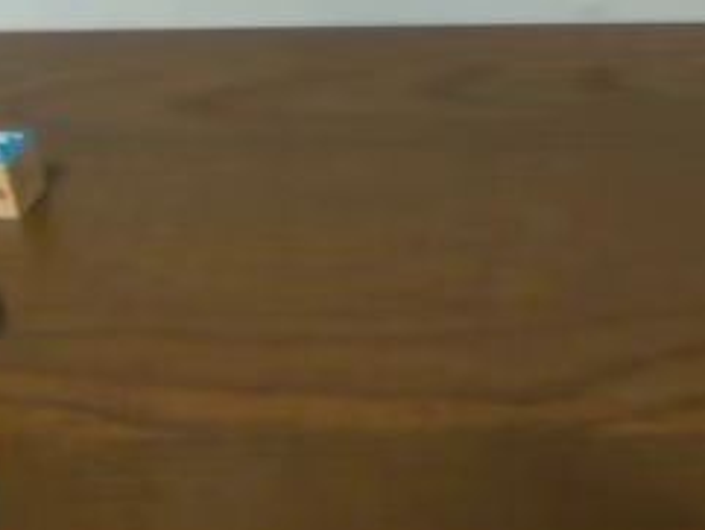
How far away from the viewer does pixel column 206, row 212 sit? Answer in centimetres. 44.7 centimetres
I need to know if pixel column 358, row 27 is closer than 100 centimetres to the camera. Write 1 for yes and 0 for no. 1
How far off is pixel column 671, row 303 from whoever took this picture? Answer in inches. 14.6 inches
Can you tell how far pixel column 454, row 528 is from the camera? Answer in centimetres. 29.8 centimetres
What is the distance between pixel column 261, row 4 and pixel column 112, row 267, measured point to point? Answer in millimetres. 249 millimetres
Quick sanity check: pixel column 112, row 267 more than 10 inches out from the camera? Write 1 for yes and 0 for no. 1
